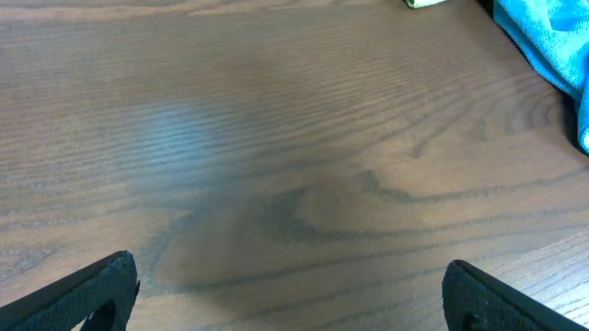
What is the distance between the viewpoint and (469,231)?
0.800ft

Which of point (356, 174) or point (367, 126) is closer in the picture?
point (356, 174)

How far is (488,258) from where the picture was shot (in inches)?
9.37

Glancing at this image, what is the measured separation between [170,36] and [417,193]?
0.239m

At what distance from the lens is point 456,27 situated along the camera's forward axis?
0.346 meters

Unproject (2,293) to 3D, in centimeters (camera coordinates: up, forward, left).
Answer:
(-6.9, 16.7, 15.8)

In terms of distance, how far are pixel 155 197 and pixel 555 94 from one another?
0.397 metres

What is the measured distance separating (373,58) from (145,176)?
8.86 inches

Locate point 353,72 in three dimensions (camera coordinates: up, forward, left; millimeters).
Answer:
(84, 287, -53)

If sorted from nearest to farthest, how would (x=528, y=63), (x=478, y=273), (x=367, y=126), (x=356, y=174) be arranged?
1. (x=478, y=273)
2. (x=356, y=174)
3. (x=367, y=126)
4. (x=528, y=63)

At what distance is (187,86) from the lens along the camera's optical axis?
245mm

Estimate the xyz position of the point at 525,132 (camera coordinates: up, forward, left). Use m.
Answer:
(0.031, 0.302, -0.219)

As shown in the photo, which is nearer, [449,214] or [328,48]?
[449,214]

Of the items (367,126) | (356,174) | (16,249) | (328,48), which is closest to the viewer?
(16,249)

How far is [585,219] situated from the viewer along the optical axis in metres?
0.273

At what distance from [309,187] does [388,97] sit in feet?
0.389

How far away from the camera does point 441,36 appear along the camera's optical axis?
1.097 ft

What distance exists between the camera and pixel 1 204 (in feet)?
0.605

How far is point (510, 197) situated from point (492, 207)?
0.022 metres

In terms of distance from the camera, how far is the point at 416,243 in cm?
23.0

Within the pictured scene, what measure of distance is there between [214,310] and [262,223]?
6.1cm

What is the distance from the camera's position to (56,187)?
195 mm

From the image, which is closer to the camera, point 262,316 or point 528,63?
point 262,316
